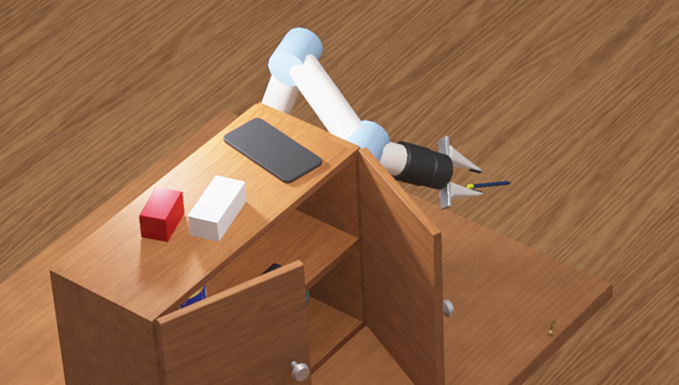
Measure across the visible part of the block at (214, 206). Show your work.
Real span ≈ 5.7 cm
Edge pixels: (201, 197), (233, 219)
Apparent span = √((233 - 201)² + (219 - 197)²) = 39 px
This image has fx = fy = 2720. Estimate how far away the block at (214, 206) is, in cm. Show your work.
Distance from the camera = focal length × real span / apparent span = 2720 × 5.7 / 39 = 397.5 cm
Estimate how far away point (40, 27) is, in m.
6.39
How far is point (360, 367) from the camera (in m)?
4.35
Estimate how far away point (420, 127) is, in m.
6.04
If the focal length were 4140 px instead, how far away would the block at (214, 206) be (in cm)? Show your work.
Distance from the camera = focal length × real span / apparent span = 4140 × 5.7 / 39 = 605.1 cm
